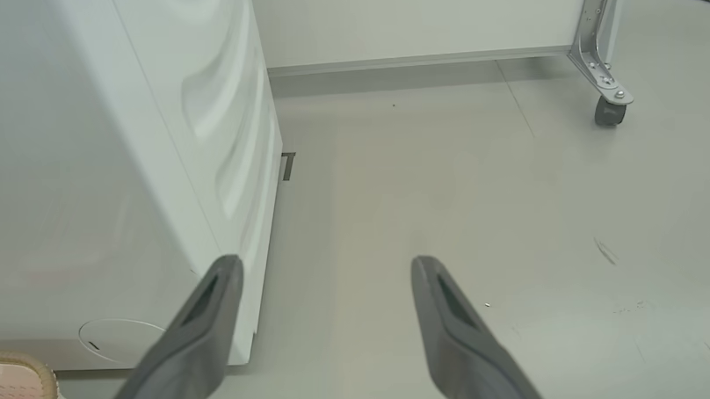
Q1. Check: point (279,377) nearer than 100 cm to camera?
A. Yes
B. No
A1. A. Yes

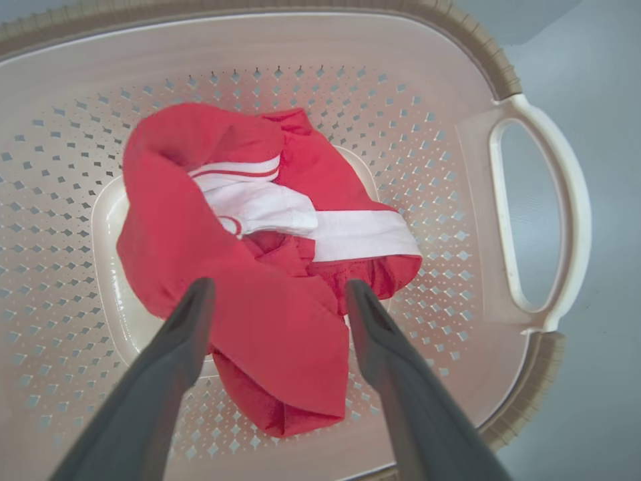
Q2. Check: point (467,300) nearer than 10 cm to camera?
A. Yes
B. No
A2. B. No

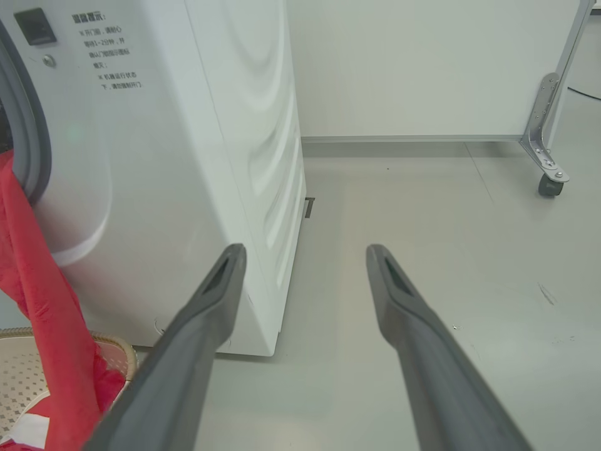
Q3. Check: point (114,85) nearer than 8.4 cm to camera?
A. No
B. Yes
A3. A. No

